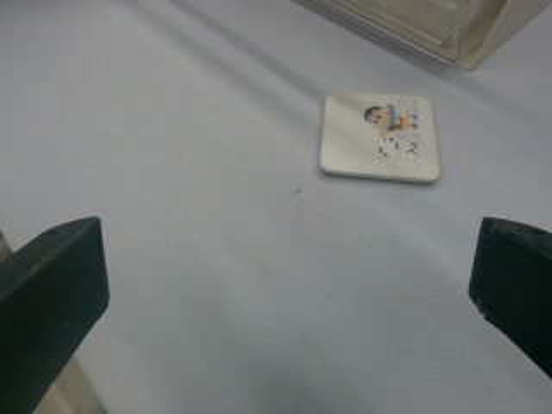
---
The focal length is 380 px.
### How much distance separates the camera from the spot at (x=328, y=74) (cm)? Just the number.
23.1

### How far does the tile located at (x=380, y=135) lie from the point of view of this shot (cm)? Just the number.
20.0

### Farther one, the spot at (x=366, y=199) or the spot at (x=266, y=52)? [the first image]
spot at (x=266, y=52)

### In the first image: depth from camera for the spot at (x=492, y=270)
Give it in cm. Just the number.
8.5

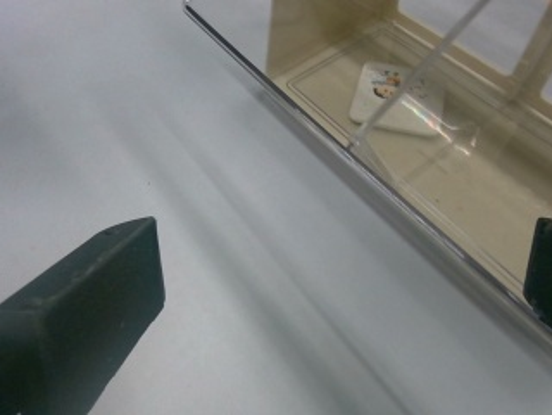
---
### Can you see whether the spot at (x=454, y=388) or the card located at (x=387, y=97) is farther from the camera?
card located at (x=387, y=97)

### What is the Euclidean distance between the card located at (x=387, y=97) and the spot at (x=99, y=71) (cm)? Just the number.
22.2

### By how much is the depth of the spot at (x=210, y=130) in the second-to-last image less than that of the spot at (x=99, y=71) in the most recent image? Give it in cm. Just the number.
9.4

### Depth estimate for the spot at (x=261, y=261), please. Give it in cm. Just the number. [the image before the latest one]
16.8

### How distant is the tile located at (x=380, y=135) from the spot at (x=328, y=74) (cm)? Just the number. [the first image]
5.8

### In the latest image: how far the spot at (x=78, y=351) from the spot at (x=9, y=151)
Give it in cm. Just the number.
25.6

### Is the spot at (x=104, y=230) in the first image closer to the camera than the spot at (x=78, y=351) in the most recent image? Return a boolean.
false

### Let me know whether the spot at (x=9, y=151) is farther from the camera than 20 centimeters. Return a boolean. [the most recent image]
true

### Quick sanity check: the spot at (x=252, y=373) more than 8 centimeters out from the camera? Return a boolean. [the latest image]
true

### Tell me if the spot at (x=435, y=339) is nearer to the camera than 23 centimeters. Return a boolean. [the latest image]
true

